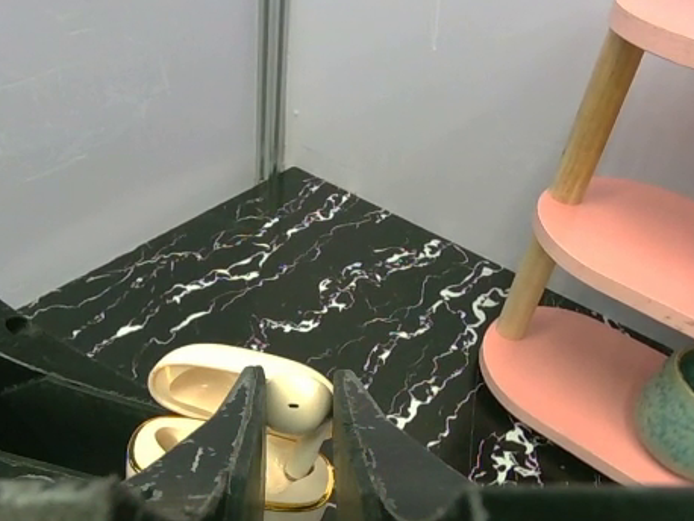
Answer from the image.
From where this photo was taken, how far away is the spot at [649, 118]? Answer in a sentence.
From the look of it, the spot at [649, 118] is 60.9 centimeters from the camera.
From the camera, how far is the spot at [368, 311]? Tell me briefly.
The spot at [368, 311] is at a depth of 68.6 centimeters.
I'd like the distance from the camera to the spot at [656, 414]. Answer in a sentence.
From where the picture was taken, the spot at [656, 414] is about 50.5 centimeters away.
Measured from the camera, is the spot at [640, 37] farther than the spot at [159, 353]? Write 1 for yes and 0 for no.
0
What's the range from the camera to the spot at [382, 317]? Answer in a sentence.
From the look of it, the spot at [382, 317] is 67.9 centimeters from the camera.
Between the spot at [640, 37] and the spot at [368, 311], what's the distance? Answer in a sentence.
The real-world distance between the spot at [640, 37] and the spot at [368, 311] is approximately 38.6 centimeters.
